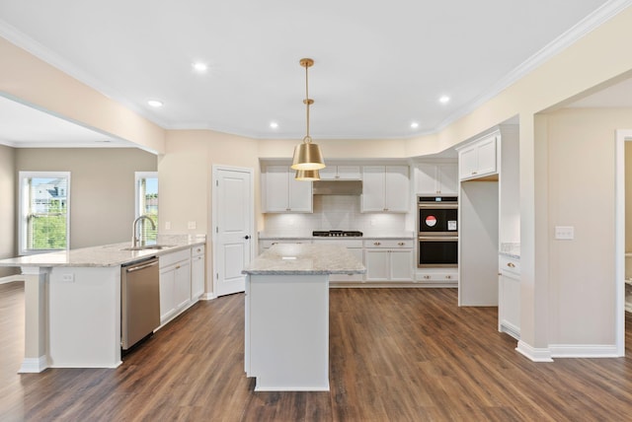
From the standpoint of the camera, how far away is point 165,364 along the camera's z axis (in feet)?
9.13

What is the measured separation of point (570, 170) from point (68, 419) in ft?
14.2

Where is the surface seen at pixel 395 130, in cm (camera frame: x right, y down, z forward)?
(132, -133, 530)

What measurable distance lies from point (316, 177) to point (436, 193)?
3.07 metres

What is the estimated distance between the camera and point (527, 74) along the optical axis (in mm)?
2914

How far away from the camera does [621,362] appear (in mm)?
2812

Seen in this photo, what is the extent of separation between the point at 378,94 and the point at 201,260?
335cm

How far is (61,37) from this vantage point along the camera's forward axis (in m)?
2.46

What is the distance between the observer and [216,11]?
7.01ft

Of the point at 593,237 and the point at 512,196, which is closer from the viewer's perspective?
the point at 593,237

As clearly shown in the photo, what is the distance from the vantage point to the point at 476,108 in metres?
3.84

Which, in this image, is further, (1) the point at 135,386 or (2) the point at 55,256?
(2) the point at 55,256

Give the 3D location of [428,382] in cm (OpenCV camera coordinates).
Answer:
(87, 133, 249)

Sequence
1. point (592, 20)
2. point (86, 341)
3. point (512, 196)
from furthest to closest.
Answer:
point (512, 196) → point (86, 341) → point (592, 20)

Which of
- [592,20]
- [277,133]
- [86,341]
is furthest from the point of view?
[277,133]

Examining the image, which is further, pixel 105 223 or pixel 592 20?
pixel 105 223

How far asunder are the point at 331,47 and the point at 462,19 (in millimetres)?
978

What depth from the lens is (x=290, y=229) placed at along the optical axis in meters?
6.13

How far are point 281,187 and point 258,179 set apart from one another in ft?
1.55

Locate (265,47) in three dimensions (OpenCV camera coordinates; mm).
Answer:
(-416, -1338, 2615)

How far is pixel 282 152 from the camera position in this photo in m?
5.55

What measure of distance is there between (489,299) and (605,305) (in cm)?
165

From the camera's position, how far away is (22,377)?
254 cm
